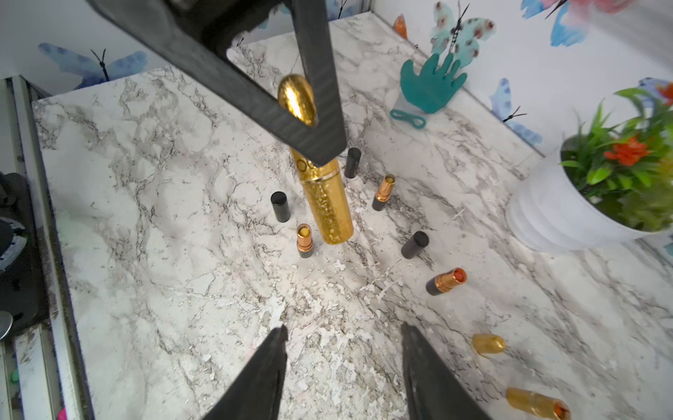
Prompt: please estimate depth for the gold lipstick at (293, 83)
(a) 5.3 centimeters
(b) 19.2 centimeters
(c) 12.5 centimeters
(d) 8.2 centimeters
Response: d

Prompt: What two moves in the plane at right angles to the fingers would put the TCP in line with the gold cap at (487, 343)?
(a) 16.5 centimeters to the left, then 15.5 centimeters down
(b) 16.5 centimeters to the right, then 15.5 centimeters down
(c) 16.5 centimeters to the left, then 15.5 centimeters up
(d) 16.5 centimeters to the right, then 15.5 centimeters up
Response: b

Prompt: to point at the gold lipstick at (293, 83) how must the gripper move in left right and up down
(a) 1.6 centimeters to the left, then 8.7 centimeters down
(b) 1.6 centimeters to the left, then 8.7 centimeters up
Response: b

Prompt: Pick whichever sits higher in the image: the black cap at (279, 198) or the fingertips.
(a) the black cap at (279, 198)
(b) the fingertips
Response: a

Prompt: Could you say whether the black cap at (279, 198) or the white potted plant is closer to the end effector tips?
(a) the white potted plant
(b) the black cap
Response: b

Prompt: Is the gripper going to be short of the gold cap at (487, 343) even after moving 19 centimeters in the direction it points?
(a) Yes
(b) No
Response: b

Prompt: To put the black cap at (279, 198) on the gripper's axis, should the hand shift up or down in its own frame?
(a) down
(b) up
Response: a

